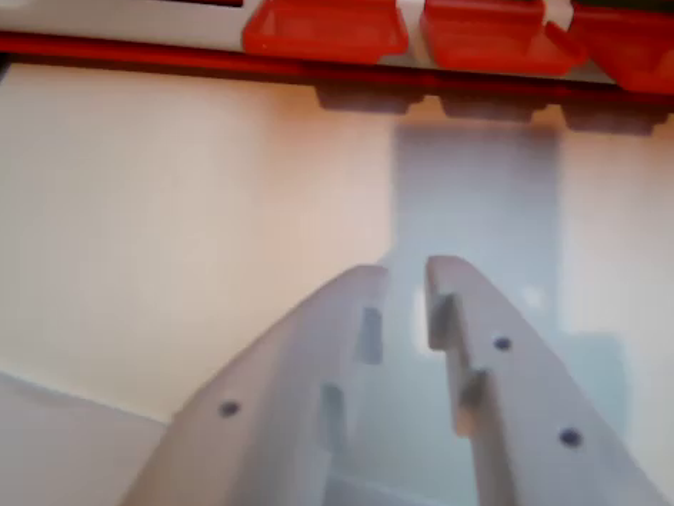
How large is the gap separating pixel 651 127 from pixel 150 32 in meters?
0.122

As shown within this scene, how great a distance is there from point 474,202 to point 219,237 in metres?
0.064

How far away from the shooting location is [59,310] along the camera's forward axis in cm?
12.4

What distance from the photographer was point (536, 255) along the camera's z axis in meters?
0.122

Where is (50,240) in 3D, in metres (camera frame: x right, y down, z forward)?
(-0.068, -0.003, 0.124)

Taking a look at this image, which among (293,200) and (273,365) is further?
(293,200)

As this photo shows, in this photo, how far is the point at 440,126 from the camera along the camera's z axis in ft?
0.400

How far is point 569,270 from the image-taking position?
122 mm

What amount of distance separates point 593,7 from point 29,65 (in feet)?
0.434

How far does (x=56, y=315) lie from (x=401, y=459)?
0.294 ft

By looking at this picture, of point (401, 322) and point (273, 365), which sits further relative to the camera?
point (401, 322)

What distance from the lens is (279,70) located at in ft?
0.367

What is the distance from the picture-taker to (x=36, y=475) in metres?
0.124

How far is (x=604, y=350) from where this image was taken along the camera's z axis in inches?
4.80

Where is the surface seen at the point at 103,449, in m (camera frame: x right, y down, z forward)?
(-0.055, 0.046, 0.124)

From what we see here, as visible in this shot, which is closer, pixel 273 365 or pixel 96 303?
pixel 273 365

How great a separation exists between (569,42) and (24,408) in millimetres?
143

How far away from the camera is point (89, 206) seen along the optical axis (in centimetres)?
12.4

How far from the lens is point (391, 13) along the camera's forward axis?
95 mm

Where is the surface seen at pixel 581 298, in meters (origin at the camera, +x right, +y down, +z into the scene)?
(0.062, 0.011, 0.122)

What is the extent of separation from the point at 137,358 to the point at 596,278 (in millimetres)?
114
